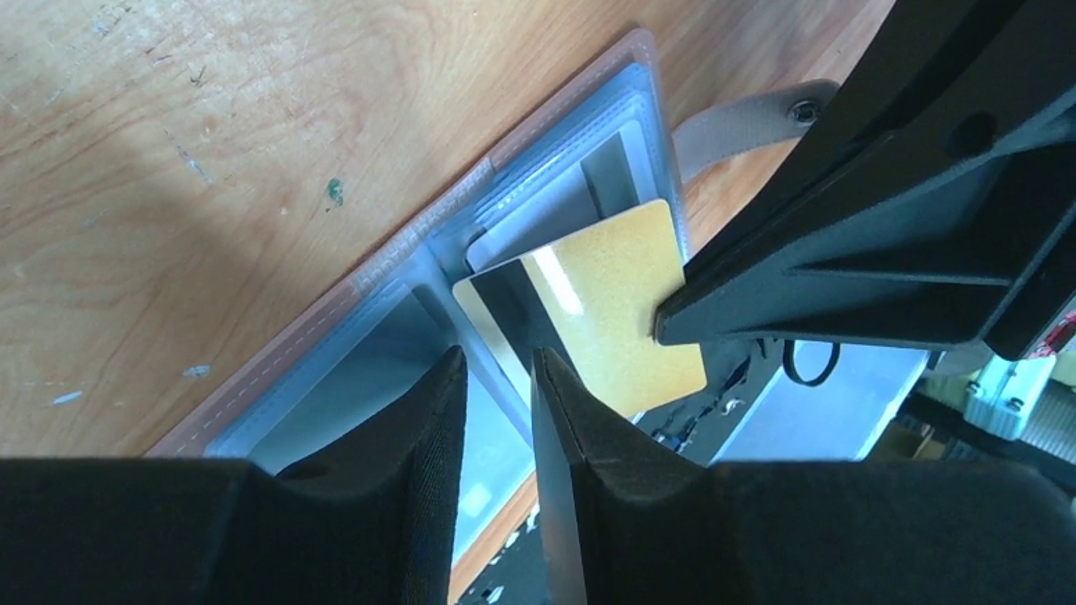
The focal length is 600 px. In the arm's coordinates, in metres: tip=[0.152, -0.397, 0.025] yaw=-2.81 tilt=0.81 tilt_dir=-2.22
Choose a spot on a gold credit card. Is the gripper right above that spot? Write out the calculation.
Gold credit card: pixel (571, 299)
Where the gripper would land: (480, 342)
Error right in the image ≈ 0.023 m
Error up in the image ≈ 0.009 m
Image right, in the arm's axes = (cos(yaw), sin(yaw)) = (cos(-2.81), sin(-2.81)) = (-0.946, -0.326)
Image up, in the arm's axes = (-sin(yaw), cos(yaw)) = (0.326, -0.946)
Move = error right * image right + error up * image up = 0.023 * (-0.946, -0.326) + 0.009 * (0.326, -0.946) = (-0.019, -0.016) m
Goal = tip + move = (0.152, -0.397) + (-0.019, -0.016) = (0.133, -0.413) m
Length of the move = sqrt((-0.019)^2 + (-0.016)^2) = 0.025 m
Lined up (within 0.02 m)? 0.025 >= 0.02, so no
